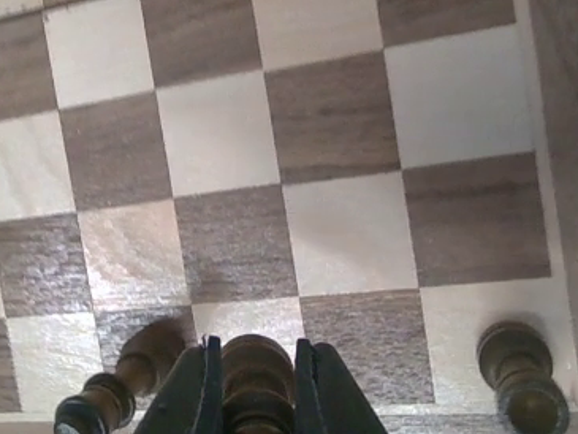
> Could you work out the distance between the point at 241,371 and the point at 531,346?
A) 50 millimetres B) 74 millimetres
B
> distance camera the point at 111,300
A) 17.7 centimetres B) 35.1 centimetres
A
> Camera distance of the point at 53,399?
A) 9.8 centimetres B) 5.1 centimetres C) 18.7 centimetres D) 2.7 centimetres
C
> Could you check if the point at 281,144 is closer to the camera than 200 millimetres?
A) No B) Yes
B
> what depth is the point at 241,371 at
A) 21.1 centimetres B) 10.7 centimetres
B
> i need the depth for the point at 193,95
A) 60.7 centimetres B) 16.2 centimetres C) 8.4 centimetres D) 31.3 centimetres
B
